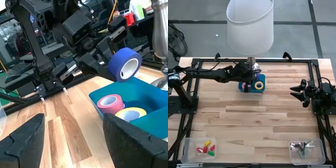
> If the gripper were to line up with the blue bin at pixel (151, 114), would it shift left or right? Tell me briefly.
Right.
> Distance the end effector must still advance to draw level with the yellow roll at pixel (130, 114)? Tell me briefly.
Around 20.2 centimeters to go.
> Estimate the straight-line distance from the gripper tips to the pink roll at pixel (111, 103). Tell me briefly.
26.7 centimeters in a straight line.
> How far in the gripper's pointing direction does the blue bin at pixel (151, 114) lie beyond the fingertips? Tell me briefly.
Approx. 15.2 centimeters.
